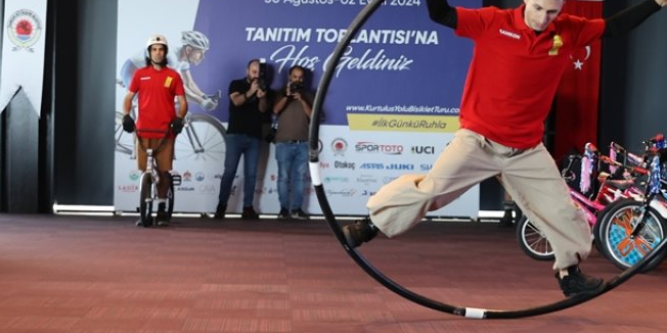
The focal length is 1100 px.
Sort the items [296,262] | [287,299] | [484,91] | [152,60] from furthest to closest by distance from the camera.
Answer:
[152,60]
[296,262]
[287,299]
[484,91]

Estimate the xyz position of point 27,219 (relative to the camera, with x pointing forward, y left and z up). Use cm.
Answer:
(1163, 327, -56)

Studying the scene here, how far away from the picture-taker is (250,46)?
12373mm

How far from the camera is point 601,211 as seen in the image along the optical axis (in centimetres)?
849

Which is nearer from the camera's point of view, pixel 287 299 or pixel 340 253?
pixel 287 299

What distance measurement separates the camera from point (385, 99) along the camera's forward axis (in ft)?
40.4

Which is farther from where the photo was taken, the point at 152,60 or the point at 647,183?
the point at 152,60

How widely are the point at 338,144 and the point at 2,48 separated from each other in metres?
3.93

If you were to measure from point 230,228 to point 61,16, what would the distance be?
12.2 ft

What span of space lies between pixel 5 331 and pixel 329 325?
4.95 ft

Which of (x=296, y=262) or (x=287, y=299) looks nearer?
(x=287, y=299)

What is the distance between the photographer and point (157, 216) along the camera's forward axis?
36.6 ft

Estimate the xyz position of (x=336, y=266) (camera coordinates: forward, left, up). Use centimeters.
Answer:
(794, -2, -72)

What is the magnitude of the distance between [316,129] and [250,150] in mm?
7353

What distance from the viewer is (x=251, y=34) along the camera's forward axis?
12.4 meters

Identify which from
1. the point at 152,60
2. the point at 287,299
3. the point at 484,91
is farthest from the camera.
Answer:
the point at 152,60

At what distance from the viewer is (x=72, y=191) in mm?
12909

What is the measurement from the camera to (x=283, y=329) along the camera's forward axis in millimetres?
5101

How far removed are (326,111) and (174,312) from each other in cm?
687

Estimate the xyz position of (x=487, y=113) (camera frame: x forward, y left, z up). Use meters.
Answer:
(4.94, -0.68, 0.23)

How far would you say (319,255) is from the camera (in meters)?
8.63

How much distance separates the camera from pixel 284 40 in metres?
12.4

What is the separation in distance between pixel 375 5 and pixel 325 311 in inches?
69.1
